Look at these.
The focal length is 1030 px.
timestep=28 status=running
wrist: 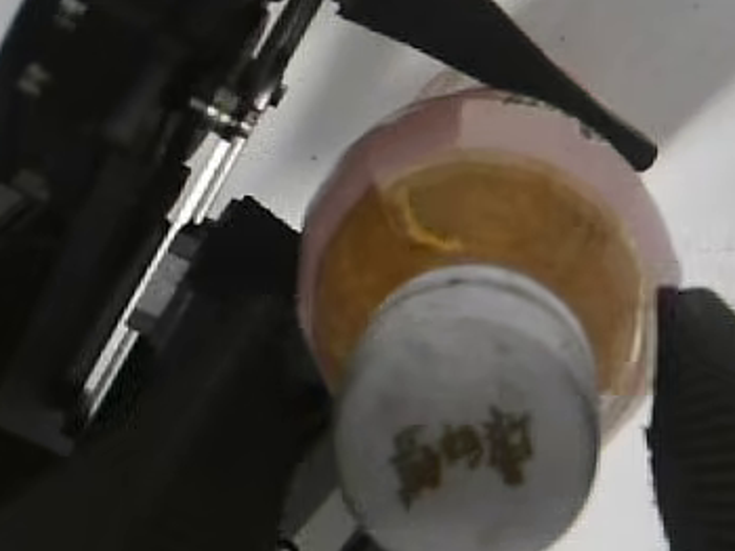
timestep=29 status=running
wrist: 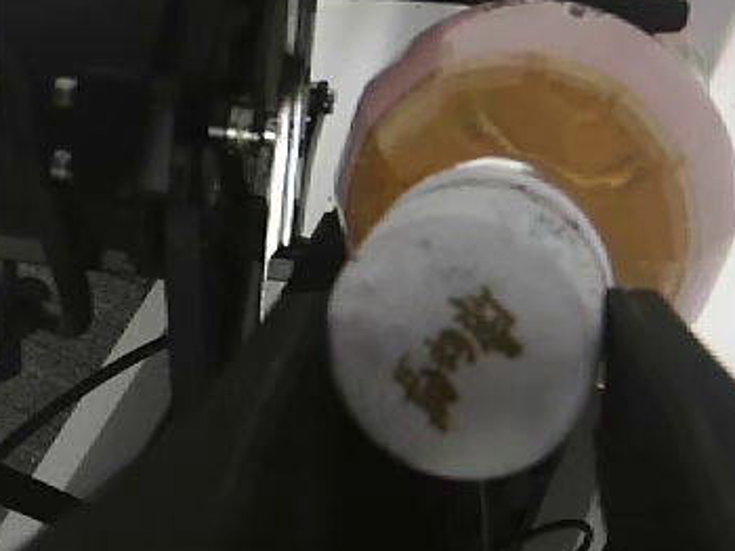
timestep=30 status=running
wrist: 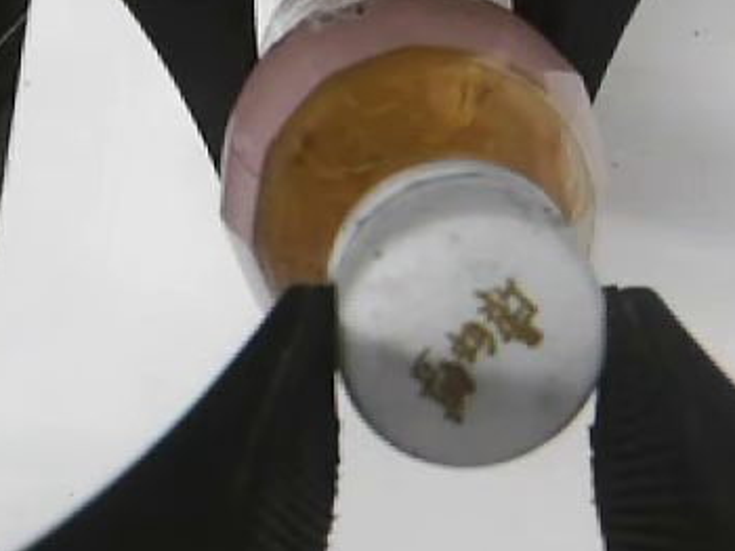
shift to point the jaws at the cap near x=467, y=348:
1 millimeter left; 12 millimeters up
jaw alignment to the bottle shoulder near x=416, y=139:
7 millimeters left; 19 millimeters up
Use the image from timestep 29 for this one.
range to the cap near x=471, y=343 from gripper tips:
19 millimeters
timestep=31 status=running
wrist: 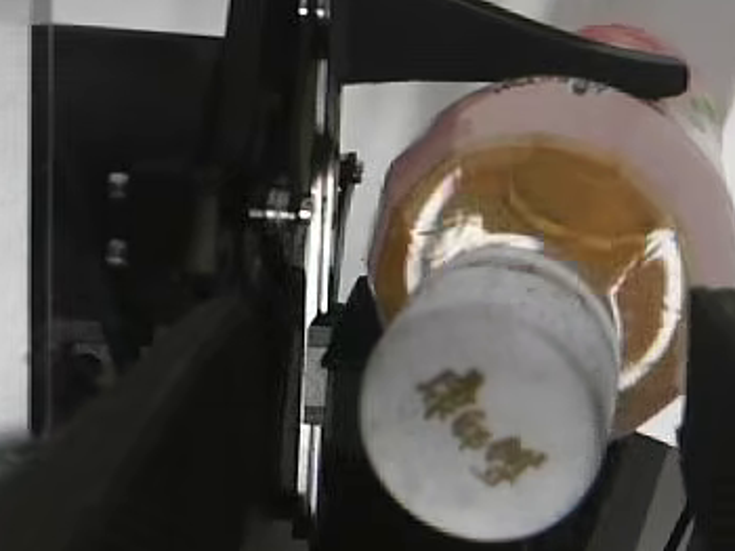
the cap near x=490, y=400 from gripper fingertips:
11 millimeters
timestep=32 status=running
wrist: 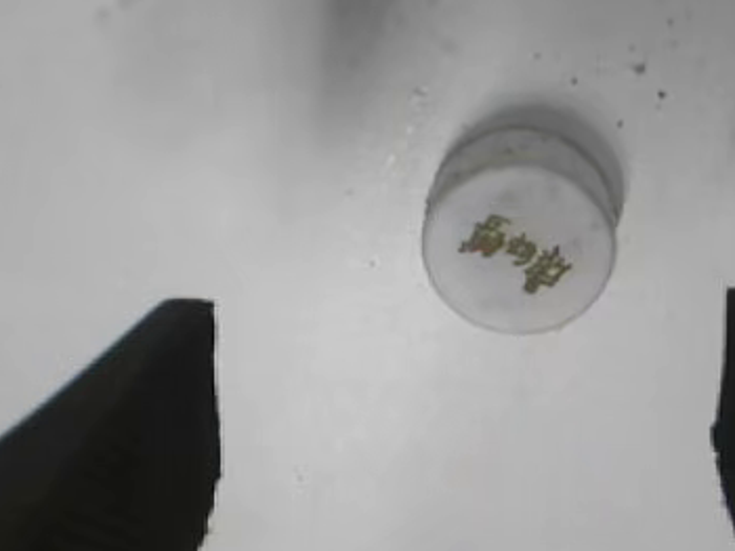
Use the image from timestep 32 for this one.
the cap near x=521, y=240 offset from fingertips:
8 millimeters right; 1 millimeter up; 29 millimeters forward
